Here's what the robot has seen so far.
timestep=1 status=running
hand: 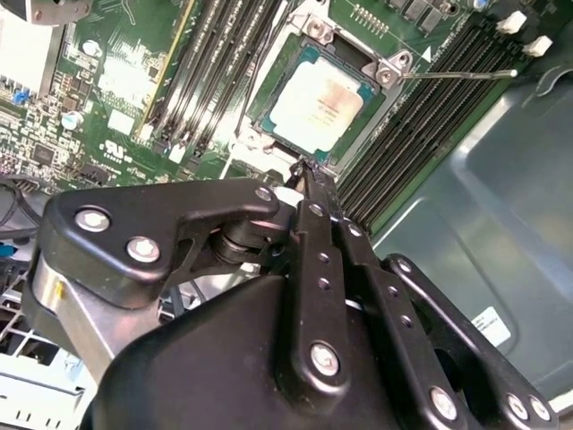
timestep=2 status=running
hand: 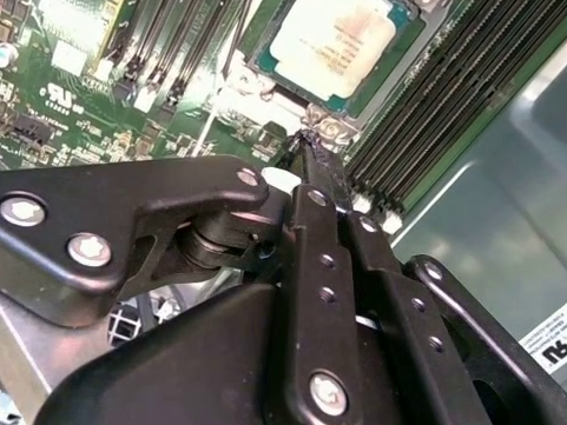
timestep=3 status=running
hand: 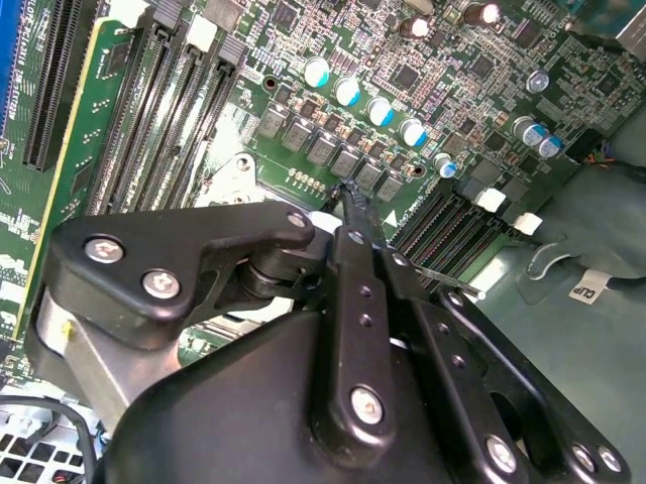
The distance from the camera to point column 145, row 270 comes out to 0.07m.
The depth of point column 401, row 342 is 0.10m.
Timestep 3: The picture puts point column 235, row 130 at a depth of 0.15m.
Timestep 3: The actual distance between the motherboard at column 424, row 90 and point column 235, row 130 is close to 0.07m.
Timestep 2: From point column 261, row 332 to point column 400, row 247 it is 0.19m.
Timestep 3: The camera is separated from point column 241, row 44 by 0.12m.
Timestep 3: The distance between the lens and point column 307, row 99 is 0.14m.
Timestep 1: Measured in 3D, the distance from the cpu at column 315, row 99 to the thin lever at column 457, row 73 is 0.08m.
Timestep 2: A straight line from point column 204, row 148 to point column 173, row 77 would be 0.04m long.
